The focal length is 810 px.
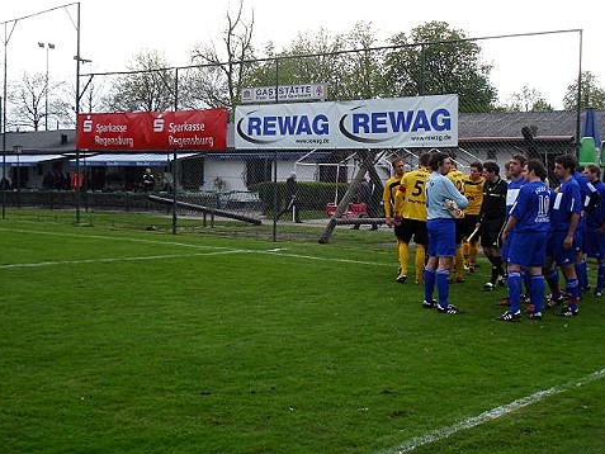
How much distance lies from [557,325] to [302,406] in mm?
4596

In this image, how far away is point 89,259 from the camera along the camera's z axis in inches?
587

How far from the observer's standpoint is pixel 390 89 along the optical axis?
29.0 m

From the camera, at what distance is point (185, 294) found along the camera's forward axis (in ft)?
35.7

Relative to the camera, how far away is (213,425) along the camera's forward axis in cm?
533

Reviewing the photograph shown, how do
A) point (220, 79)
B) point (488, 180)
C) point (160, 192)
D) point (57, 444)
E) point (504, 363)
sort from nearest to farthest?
point (57, 444) → point (504, 363) → point (488, 180) → point (160, 192) → point (220, 79)

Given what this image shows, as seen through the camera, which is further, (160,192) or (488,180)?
(160,192)

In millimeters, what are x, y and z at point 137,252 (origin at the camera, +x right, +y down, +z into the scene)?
(-3286, 516, 16232)

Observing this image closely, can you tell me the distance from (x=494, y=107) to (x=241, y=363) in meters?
18.2

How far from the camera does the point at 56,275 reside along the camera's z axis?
12566 mm

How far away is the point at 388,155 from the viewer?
2230cm

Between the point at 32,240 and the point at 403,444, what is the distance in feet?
50.4

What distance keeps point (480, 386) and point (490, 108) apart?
56.8 feet

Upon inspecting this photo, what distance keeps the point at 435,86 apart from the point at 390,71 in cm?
547

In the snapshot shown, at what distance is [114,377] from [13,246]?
11596mm

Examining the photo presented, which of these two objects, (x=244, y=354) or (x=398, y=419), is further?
(x=244, y=354)

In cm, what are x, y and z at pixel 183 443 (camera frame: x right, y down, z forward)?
(-73, 132, 498)

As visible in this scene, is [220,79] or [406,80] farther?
[220,79]

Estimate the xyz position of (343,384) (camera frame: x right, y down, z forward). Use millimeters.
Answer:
(319, 1238, 6351)

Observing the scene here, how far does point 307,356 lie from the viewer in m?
7.28

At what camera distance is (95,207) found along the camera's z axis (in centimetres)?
3484

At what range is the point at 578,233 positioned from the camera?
1074 cm

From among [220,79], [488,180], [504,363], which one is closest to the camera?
[504,363]
